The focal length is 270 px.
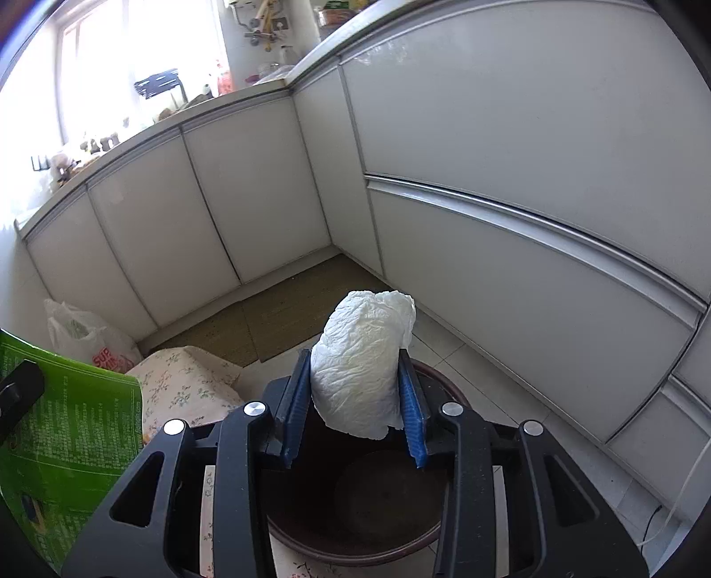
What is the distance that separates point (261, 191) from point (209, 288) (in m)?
0.41

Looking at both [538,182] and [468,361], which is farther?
[468,361]

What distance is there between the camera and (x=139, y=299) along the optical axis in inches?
31.23

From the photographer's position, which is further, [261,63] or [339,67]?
[261,63]

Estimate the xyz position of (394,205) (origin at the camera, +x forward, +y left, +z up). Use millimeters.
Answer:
(596, -89, 191)

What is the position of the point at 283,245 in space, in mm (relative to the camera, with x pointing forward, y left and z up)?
(1025, 279, 174)

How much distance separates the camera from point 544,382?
0.39 metres

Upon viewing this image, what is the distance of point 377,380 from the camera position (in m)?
0.10

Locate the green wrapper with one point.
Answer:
(80, 436)

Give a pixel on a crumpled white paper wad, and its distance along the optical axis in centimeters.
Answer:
(365, 351), 10.1 centimeters

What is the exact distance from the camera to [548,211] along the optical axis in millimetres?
275

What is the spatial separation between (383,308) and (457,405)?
5.0 cm

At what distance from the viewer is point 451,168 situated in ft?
1.29

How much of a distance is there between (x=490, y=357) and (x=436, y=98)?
0.50 metres

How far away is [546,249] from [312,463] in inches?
18.64

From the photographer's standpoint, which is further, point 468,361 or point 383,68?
point 468,361

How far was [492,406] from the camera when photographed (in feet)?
1.64

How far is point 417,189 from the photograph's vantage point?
1.616ft

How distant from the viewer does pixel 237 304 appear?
1.04 m
